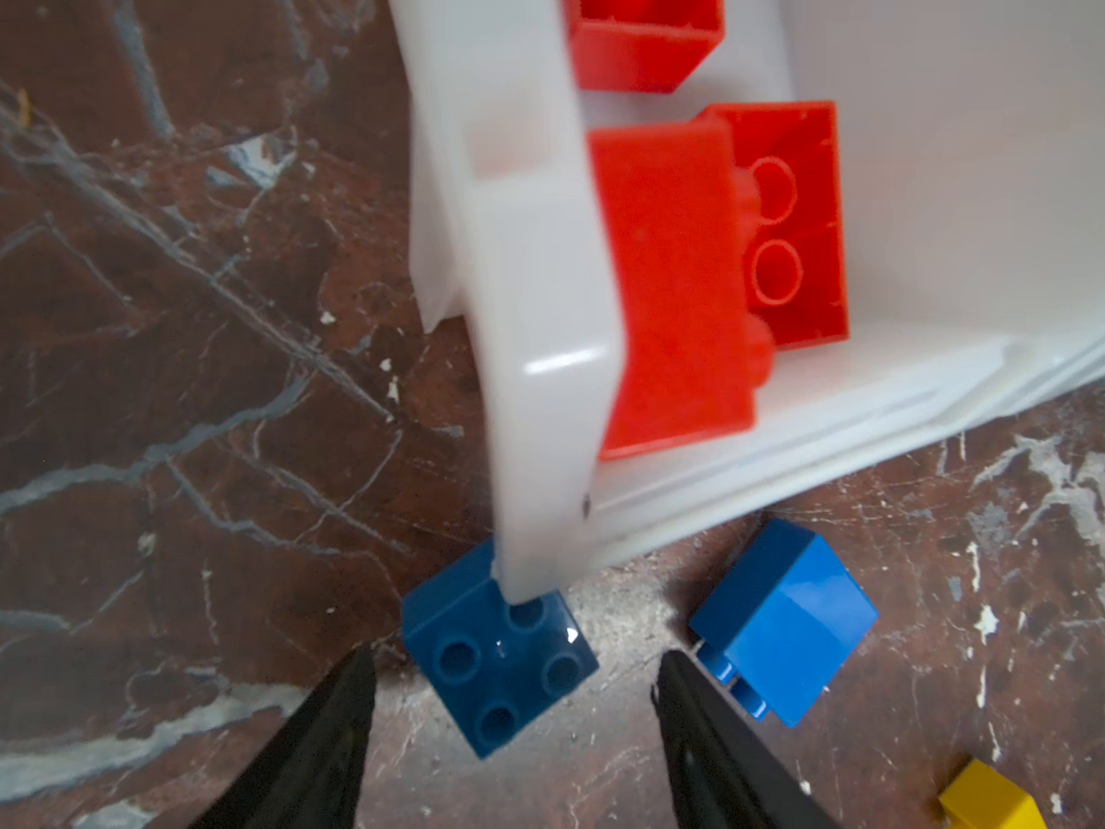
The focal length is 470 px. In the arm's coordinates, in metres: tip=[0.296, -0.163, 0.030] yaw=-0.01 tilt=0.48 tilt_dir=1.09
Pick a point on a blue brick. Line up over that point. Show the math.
Blue brick: at (487, 689)
Where the gripper would land: (508, 672)
Error right in the picture ≈ -0.004 m
Error up in the picture ≈ -0.003 m
Picture right, in the arm's axes = (cos(yaw), sin(yaw)) = (cos(-0.01), sin(-0.01)) = (1.000, -0.010)
Picture up, in the arm's axes = (-sin(yaw), cos(yaw)) = (0.010, 1.000)
Move = error right × picture right + error up × picture up = -0.004 × (1.000, -0.010) + (-0.003) × (0.010, 1.000) = (-0.004, -0.003) m
Target = tip + move = (0.296, -0.163) + (-0.004, -0.003) = (0.292, -0.166) m
Length of the move = √((-0.004)² + (-0.003)²) = 0.005 m
Already lined up (within 0.02 m)? 0.005 < 0.02, so yes
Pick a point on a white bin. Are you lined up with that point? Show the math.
White bin: at (530, 288)
Where the gripper would land: (508, 672)
Error right in the picture ≈ -0.012 m (as if seen from straight overhead; perspective puts the point's pixel right of the landing spot)
Error up in the picture ≈ 0.062 m
Picture right, in the arm's axes = (cos(yaw), sin(yaw)) = (cos(-0.01), sin(-0.01)) = (1.000, -0.010)
Picture up, in the arm's axes = (-sin(yaw), cos(yaw)) = (0.010, 1.000)
Move = error right × picture right + error up × picture up = -0.012 × (1.000, -0.010) + 0.062 × (0.010, 1.000) = (-0.011, 0.062) m
Target = tip + move = (0.296, -0.163) + (-0.011, 0.062) = (0.285, -0.101) m
Length of the move = √((-0.011)² + 0.062²) = 0.063 m
Lined up (within 0.02 m)? 0.063 ≥ 0.02, so no
